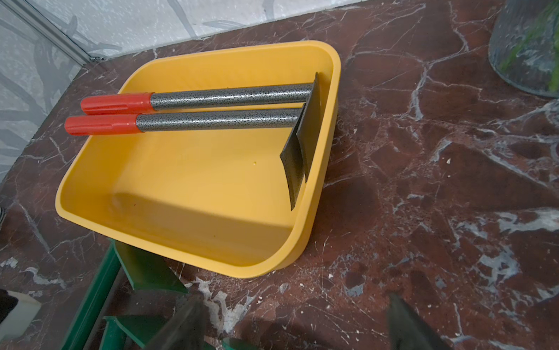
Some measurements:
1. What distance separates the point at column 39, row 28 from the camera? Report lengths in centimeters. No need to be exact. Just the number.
63
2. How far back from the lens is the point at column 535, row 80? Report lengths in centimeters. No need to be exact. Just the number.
22
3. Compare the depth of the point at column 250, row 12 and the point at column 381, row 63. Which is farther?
point at column 250, row 12
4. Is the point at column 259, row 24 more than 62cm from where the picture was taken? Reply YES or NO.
NO
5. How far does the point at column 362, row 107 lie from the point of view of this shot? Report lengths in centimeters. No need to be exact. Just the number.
30
